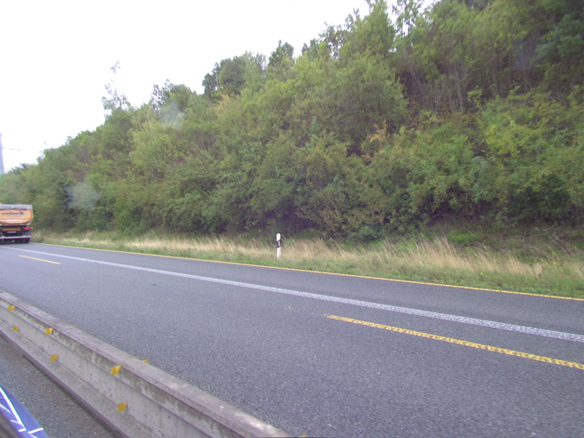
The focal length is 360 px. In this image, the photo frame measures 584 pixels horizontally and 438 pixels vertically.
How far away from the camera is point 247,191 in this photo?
18.2 m

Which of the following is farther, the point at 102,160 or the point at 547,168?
the point at 102,160

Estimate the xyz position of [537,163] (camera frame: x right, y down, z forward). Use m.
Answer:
(6.74, -1.49, 9.91)

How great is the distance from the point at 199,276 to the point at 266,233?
7.54 m

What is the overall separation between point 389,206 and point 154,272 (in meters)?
8.26

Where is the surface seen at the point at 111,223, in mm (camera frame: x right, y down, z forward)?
(-14981, 334, 30380)

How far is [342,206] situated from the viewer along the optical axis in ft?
46.6

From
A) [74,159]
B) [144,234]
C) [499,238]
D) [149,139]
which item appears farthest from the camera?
[74,159]

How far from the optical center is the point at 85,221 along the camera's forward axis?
107 ft

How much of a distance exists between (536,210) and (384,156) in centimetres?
531

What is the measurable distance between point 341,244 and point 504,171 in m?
5.93

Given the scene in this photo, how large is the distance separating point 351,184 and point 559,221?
675 centimetres

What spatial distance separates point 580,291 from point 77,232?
36.6 m

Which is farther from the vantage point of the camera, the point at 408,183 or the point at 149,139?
the point at 149,139

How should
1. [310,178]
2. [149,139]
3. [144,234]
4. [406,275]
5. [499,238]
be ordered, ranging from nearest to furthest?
1. [406,275]
2. [499,238]
3. [310,178]
4. [144,234]
5. [149,139]

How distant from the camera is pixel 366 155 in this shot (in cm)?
1772

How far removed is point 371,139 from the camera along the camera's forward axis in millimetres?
15593

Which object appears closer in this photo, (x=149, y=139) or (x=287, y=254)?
(x=287, y=254)

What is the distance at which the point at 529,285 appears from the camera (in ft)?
24.9

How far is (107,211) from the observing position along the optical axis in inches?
1180

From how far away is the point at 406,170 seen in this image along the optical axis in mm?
13327

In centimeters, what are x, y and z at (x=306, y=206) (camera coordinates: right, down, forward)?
(66, -53, 1597)

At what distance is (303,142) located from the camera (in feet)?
57.2
